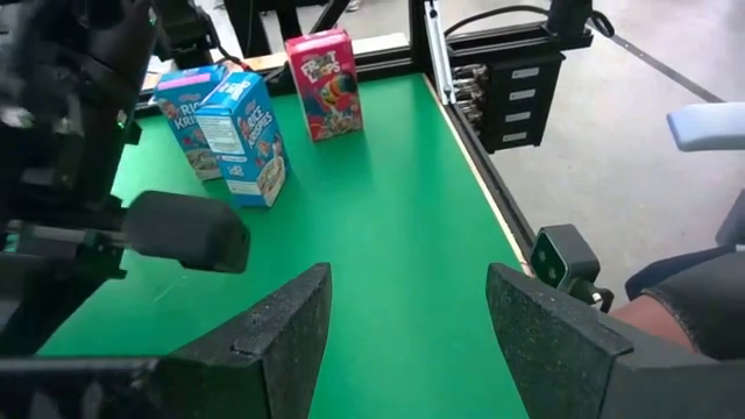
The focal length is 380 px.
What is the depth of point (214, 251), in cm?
14.4
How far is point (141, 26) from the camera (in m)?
0.183
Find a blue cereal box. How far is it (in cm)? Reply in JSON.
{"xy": [236, 120], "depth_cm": 34.4}
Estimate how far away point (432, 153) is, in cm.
46.2
